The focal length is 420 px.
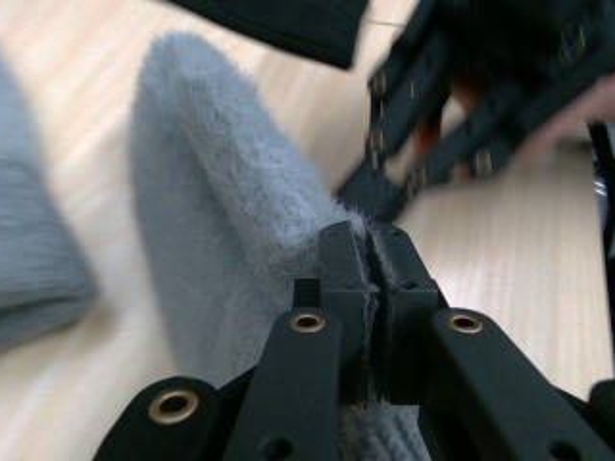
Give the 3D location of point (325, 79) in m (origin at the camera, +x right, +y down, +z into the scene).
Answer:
(0.012, -0.095, 0.264)

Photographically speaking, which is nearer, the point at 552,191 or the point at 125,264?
the point at 125,264

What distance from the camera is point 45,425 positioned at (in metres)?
0.14

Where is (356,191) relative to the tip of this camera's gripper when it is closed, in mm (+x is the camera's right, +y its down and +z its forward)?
(5, -22, 44)

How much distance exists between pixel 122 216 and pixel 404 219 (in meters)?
0.14

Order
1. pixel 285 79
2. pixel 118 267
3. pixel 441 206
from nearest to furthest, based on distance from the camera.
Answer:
pixel 118 267
pixel 441 206
pixel 285 79

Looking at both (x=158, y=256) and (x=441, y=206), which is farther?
(x=441, y=206)

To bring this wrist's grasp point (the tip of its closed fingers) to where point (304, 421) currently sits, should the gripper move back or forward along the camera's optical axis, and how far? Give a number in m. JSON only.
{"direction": "back", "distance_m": 0.063}

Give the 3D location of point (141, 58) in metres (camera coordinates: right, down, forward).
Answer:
(-0.095, -0.098, 0.241)

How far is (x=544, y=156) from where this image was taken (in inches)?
10.70

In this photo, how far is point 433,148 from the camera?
0.15m

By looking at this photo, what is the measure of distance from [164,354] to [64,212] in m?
0.08

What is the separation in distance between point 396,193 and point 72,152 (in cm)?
15.2

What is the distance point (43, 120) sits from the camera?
205 mm

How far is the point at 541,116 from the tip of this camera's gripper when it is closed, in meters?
0.08

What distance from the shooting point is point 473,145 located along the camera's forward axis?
143 millimetres

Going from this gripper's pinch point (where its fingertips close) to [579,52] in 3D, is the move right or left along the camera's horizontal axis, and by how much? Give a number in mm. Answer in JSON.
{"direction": "right", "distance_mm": 73}

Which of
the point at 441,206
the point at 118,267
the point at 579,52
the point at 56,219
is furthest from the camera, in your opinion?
the point at 441,206

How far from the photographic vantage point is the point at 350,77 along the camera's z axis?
0.884 feet

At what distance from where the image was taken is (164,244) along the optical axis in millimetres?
170

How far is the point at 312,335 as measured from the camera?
0.217 feet

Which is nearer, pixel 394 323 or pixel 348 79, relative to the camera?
pixel 394 323

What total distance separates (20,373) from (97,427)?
3.3 cm

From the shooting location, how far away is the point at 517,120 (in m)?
0.14

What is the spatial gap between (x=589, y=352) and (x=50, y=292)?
23.6 centimetres

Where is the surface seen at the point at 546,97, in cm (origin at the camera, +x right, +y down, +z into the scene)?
(7.8, -4.4, 13.3)
